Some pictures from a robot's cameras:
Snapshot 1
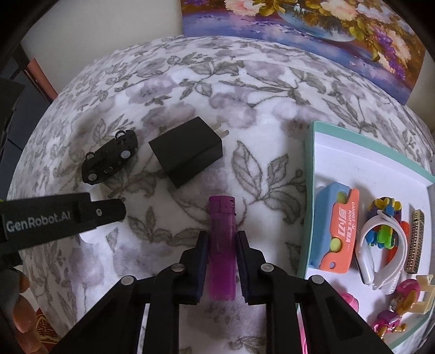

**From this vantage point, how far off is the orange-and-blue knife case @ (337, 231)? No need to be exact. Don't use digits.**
ten centimetres

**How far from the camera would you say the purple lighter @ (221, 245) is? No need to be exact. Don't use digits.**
eleven centimetres

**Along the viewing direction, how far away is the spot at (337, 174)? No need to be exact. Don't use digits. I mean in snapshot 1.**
thirteen centimetres

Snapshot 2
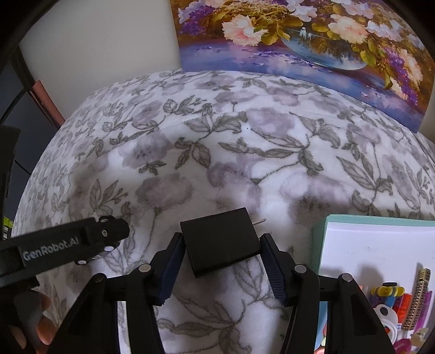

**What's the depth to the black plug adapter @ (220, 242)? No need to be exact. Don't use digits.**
eleven centimetres

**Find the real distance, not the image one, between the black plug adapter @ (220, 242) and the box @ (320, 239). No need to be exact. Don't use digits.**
seven centimetres

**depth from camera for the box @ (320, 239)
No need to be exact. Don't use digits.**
ten centimetres

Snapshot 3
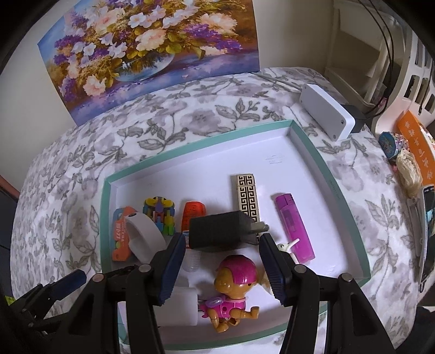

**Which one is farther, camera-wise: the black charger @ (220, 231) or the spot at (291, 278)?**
the black charger @ (220, 231)

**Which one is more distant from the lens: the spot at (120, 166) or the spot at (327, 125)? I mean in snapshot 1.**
the spot at (120, 166)

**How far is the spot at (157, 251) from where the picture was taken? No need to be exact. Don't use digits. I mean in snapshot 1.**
thirteen centimetres

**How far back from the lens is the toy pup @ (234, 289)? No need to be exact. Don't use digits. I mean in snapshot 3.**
twelve centimetres

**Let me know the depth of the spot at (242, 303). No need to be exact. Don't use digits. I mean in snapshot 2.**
eleven centimetres

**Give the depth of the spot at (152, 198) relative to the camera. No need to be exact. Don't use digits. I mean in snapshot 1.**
fourteen centimetres

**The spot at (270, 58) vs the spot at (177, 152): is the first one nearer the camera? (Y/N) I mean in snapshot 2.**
N

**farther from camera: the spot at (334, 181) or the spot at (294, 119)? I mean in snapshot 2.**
the spot at (294, 119)

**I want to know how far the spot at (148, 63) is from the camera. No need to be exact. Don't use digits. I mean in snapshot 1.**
twenty-four centimetres

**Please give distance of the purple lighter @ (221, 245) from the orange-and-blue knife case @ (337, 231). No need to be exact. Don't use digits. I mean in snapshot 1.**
eight centimetres

